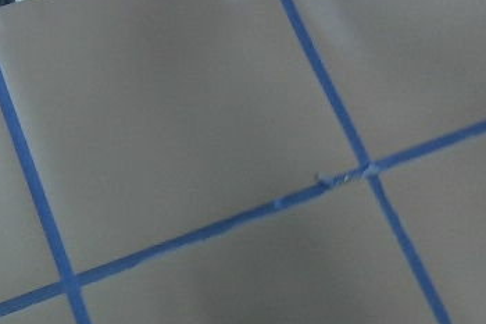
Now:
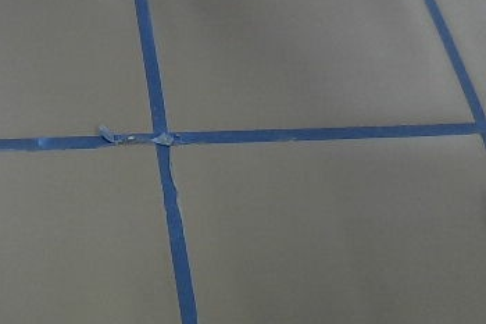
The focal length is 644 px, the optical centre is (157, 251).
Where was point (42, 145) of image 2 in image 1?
[278, 206]
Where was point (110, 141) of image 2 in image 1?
[329, 186]
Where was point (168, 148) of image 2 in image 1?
[377, 177]
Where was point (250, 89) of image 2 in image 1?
[424, 100]
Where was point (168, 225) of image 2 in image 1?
[402, 247]
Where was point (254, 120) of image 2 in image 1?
[436, 129]
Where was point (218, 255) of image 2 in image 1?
[449, 261]
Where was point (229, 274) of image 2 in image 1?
[463, 275]
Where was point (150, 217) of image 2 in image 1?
[385, 244]
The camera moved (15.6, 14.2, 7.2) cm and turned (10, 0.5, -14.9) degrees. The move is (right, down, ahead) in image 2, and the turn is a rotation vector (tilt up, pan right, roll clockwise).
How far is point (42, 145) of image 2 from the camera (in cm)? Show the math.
Same point in image 1: (278, 206)
Lens distortion: small
With the camera's turn undone = (278, 206) rotated by (-10, -0.5, 14.9) degrees = (266, 350)
Parallax in x = 266 - 42 = 224 px
Pixels from centre = 266 - 157 = 109 px
Depth = (focal length * move right - pixels from centre * move ahead) / parallax = (644 * 15.6 - 109 * 7.2) / 224 = (10046.4 - 784.8) / 224 = 9261.6 / 224 = 41.3 cm
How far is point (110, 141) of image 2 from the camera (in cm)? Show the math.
Same point in image 1: (329, 186)
Lens distortion: small
With the camera's turn undone = (329, 186) rotated by (-10, -0.5, 14.9) degrees = (320, 343)
Parallax in x = 320 - 110 = 210 px
Pixels from centre = 320 - 157 = 163 px
Depth = (focal length * move right - pixels from centre * move ahead) / parallax = (644 * 15.6 - 163 * 7.2) / 210 = (10046.4 - 1173.6) / 210 = 8872.8 / 210 = 42.3 cm
